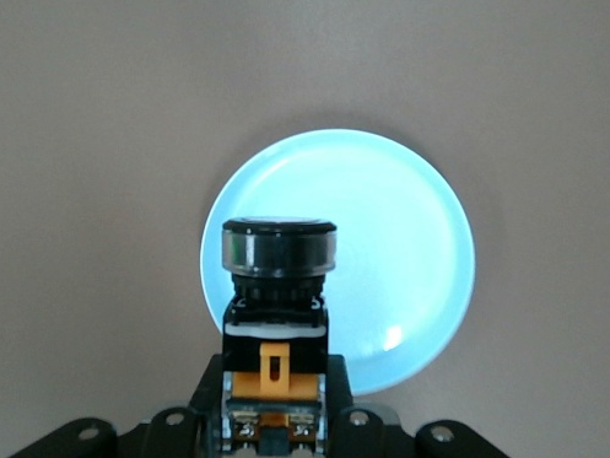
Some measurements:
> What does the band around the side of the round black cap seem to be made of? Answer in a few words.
Shiny metal, by the look of it
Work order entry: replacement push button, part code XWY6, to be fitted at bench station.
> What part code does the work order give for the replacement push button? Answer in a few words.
XWY6
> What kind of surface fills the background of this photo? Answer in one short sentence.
It is a plain, smooth, grey-brown surface.
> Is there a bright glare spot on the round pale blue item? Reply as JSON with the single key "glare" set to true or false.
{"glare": true}
> In this picture, how far from the camera is the plate seen at (x=401, y=238)?
About 33.0 centimeters from the camera.
